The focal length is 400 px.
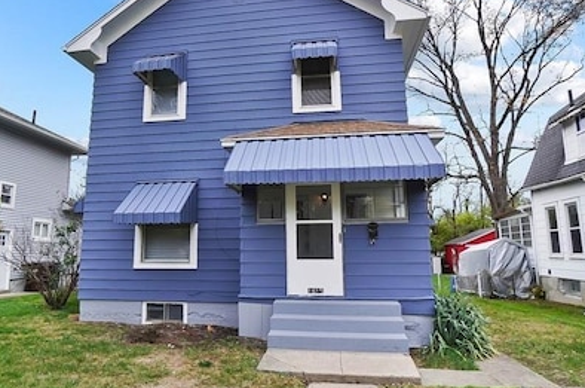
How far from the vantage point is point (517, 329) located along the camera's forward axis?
9.67 metres

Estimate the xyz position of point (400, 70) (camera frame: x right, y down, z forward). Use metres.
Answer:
(2.27, -2.68, 8.75)

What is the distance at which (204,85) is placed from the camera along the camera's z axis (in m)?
9.18

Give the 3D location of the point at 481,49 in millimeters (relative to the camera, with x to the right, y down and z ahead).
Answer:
(10427, -8110, 22995)

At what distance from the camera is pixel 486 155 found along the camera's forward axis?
76.1 ft

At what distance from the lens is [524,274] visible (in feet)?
56.3

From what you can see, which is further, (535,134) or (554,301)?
(535,134)

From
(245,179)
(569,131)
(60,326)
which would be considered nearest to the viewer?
(245,179)

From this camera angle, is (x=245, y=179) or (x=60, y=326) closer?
(x=245, y=179)

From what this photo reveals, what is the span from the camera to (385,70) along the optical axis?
8.79 metres

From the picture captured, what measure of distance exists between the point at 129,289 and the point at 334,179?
551 cm

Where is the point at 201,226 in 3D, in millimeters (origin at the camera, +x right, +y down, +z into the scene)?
(-2099, 719, 8854)

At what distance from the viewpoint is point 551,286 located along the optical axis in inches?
635

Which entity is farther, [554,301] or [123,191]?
[554,301]

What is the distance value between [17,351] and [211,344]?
313cm

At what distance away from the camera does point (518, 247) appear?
17488mm

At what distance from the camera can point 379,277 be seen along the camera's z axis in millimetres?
7504

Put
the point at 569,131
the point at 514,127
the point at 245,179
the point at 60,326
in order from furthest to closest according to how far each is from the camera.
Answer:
the point at 514,127 > the point at 569,131 > the point at 60,326 > the point at 245,179

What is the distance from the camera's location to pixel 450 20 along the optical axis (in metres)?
23.4

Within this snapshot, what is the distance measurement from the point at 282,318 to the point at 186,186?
12.1 feet

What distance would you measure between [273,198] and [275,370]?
3.21 metres

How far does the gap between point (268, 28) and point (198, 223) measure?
4.82 meters

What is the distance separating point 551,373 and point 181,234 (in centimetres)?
708
